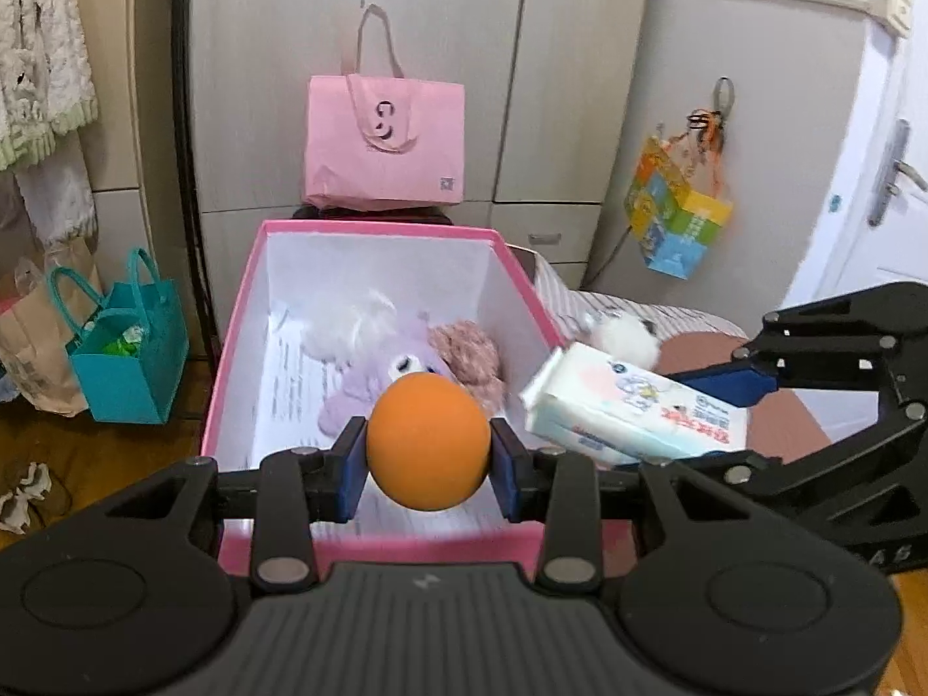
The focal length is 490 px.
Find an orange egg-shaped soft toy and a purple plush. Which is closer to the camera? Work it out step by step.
Orange egg-shaped soft toy: pixel (426, 429), depth ≈ 12.8 cm
Purple plush: pixel (408, 352), depth ≈ 37.2 cm
Comparison: 12.8 < 37.2
Closer: orange egg-shaped soft toy
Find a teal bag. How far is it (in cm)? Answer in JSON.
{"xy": [131, 385], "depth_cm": 81.9}
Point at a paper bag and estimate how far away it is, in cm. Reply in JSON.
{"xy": [30, 332], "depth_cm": 76.2}
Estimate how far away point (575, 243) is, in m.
1.34
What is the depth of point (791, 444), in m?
0.39
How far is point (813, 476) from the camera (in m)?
0.09
